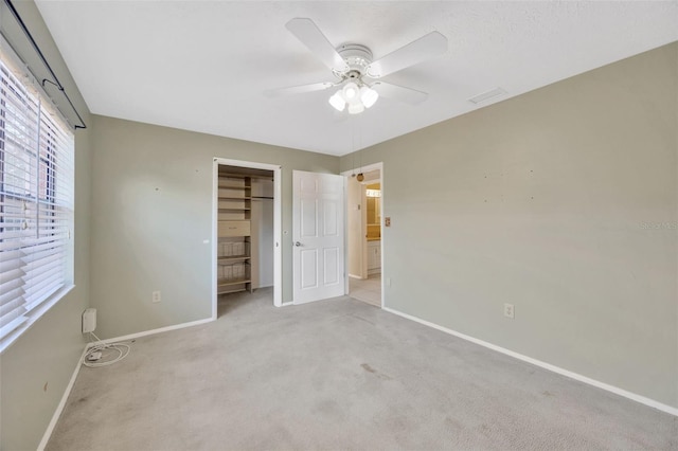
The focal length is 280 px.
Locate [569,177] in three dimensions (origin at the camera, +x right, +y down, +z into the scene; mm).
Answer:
(1860, -389, 2244)

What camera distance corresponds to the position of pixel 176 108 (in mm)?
2740

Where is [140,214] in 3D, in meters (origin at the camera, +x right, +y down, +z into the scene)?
(-2.19, -0.12, 3.07)

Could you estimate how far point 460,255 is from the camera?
301cm

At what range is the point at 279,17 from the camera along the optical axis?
156 centimetres

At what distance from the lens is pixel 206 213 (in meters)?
3.44

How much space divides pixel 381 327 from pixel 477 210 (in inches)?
66.6

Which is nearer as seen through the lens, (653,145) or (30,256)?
(30,256)

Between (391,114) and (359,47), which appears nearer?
(359,47)

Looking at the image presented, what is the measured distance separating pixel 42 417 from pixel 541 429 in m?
2.88

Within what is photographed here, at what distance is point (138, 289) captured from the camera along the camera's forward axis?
3.06m

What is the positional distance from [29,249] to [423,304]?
3.42 meters

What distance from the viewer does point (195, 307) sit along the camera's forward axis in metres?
3.39

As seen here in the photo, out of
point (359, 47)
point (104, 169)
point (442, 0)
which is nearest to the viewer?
point (442, 0)

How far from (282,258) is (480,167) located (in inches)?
111

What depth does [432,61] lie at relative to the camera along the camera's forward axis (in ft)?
6.55

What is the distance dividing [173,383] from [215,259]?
1583 millimetres

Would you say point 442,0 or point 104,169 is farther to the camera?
point 104,169

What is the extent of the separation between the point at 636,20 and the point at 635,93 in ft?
1.81

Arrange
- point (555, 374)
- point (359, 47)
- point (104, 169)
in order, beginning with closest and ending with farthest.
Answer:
point (359, 47) < point (555, 374) < point (104, 169)

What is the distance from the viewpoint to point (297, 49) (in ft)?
6.01

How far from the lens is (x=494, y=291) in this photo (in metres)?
2.73

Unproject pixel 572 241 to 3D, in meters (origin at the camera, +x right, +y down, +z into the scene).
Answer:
(1.88, 0.13, 2.23)
